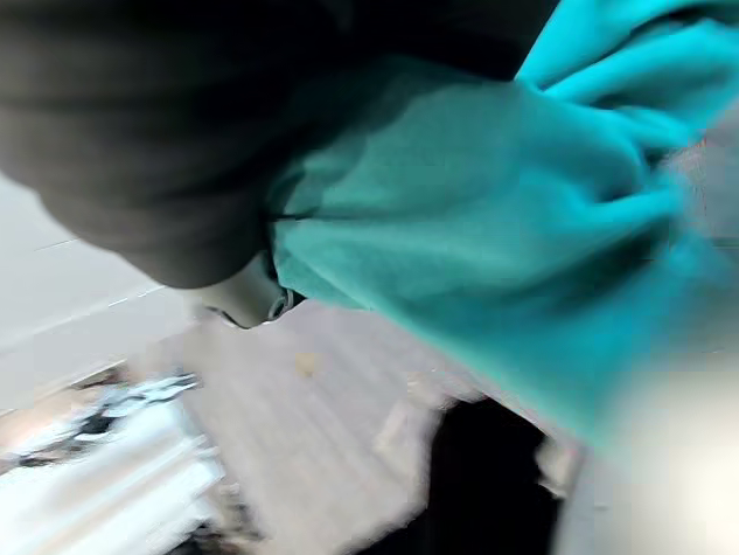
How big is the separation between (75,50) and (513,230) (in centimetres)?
7.7

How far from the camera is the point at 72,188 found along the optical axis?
6.5cm

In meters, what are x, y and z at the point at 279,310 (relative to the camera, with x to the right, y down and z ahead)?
(-0.029, 0.011, 0.114)

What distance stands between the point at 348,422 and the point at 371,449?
5.15 inches

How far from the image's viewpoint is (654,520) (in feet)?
0.408

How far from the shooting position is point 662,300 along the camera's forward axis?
102mm

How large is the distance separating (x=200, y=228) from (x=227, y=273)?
0.017 meters

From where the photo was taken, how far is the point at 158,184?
6.6 cm

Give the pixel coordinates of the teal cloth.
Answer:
(487, 208)

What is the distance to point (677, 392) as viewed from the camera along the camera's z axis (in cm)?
9.2

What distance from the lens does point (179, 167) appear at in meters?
0.065

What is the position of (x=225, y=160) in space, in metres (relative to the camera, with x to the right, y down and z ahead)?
(-0.028, -0.023, 0.069)

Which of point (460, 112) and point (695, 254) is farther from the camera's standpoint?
point (695, 254)

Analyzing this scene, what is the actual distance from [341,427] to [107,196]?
139.7cm

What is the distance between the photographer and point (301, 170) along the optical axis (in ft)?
0.266

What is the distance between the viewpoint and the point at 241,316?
10.8cm
